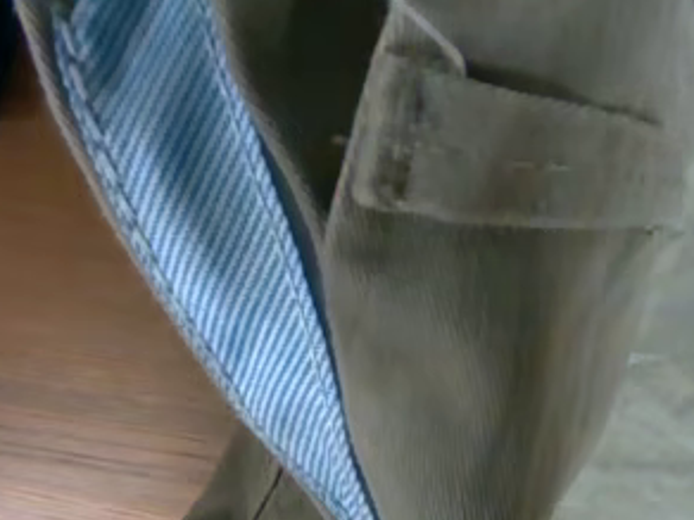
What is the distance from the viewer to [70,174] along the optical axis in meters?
0.338

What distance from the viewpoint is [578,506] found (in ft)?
0.984

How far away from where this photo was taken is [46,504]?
0.349m

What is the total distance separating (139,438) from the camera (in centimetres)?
33.8

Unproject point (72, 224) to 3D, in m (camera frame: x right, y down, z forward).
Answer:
(-0.112, -0.014, 0.340)

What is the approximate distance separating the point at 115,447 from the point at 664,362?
232mm

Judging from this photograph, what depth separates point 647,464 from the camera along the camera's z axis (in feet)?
0.963

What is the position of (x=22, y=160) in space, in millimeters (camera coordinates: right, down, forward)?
(-132, -40, 343)

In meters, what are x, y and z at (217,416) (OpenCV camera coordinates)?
(-0.053, 0.066, 0.330)

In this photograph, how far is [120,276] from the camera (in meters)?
0.337

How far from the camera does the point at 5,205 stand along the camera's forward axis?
0.346 metres

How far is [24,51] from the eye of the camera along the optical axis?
341 millimetres

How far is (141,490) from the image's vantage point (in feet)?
1.111
